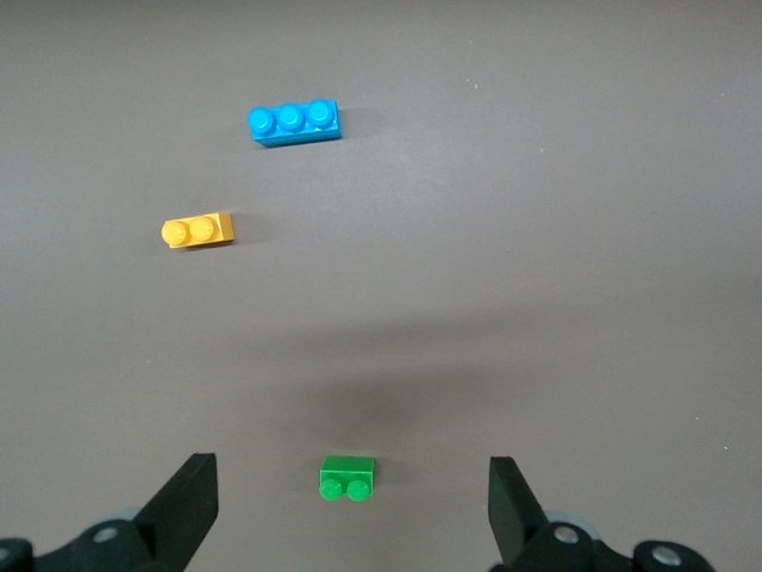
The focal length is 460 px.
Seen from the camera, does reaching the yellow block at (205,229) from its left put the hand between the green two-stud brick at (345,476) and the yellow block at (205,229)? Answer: no
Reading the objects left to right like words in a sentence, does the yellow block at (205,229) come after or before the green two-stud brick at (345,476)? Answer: before
